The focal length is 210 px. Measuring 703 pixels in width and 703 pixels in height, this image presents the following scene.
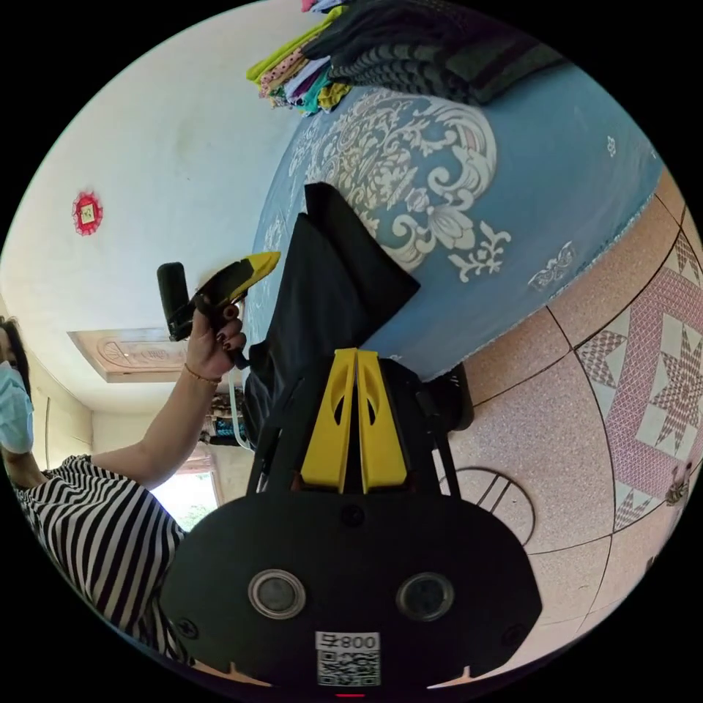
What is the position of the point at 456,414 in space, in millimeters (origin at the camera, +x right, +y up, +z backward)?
(300, -160, -525)

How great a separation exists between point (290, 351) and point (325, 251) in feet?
0.578

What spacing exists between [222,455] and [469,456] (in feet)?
10.461

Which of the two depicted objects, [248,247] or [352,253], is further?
[248,247]

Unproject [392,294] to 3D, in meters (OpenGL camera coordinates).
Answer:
(0.034, 0.052, -0.164)

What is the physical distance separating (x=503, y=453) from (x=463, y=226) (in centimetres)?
64.5

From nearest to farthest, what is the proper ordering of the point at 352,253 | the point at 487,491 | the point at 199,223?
the point at 352,253 → the point at 487,491 → the point at 199,223

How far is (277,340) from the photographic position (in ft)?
1.343

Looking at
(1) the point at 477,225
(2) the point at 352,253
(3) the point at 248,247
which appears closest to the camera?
(1) the point at 477,225

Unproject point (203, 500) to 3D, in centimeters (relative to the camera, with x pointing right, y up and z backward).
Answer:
(-219.1, -213.4, -214.7)

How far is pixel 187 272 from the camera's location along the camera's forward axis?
909mm

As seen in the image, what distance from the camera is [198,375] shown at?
9.94 inches

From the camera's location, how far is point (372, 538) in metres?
0.039

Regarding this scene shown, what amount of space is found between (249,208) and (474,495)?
1.494m

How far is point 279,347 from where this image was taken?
0.398m

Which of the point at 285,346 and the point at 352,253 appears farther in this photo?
the point at 285,346

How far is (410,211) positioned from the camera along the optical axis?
0.426 feet

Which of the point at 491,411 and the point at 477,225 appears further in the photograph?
the point at 491,411

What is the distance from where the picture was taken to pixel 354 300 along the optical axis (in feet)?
0.633

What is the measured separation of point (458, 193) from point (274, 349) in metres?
0.415

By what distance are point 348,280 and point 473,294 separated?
11.8 centimetres

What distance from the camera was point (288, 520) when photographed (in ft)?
0.140

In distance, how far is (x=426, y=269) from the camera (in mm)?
147
